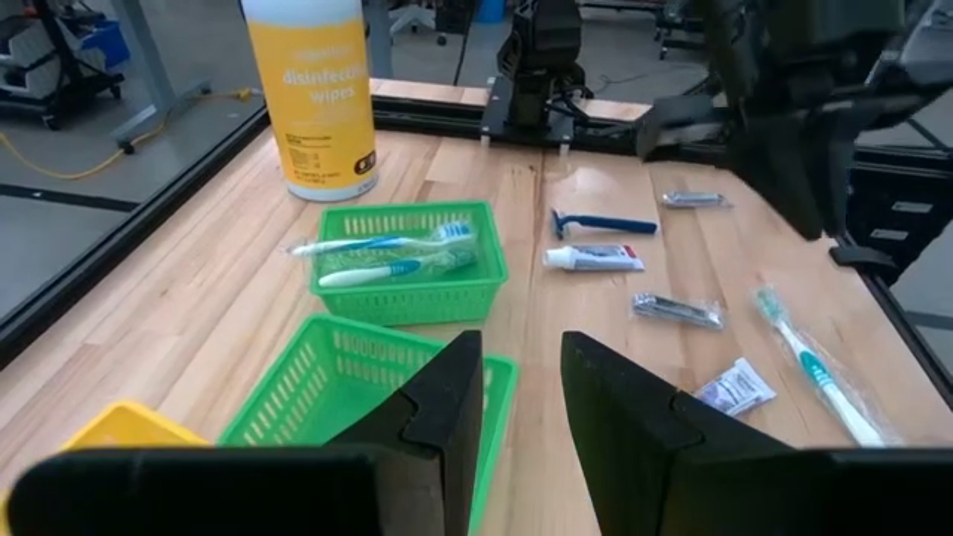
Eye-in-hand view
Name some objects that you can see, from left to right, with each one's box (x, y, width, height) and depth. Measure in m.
yellow plastic basket: [0, 401, 210, 135]; 0.277 m
green plastic basket: [217, 314, 301, 219]; 0.360 m
disinfecting wipes container: [243, 0, 134, 201]; 0.438 m
toothbrush: [289, 222, 185, 36]; 0.430 m
green plastic basket: [311, 201, 197, 125]; 0.385 m
toothbrush: [319, 250, 156, 37]; 0.434 m
white toothpaste tube: [544, 246, 101, 25]; 0.460 m
blue razor: [552, 210, 106, 30]; 0.515 m
white toothpaste tube: [695, 357, 81, 60]; 0.360 m
toothbrush: [755, 287, 131, 160]; 0.446 m

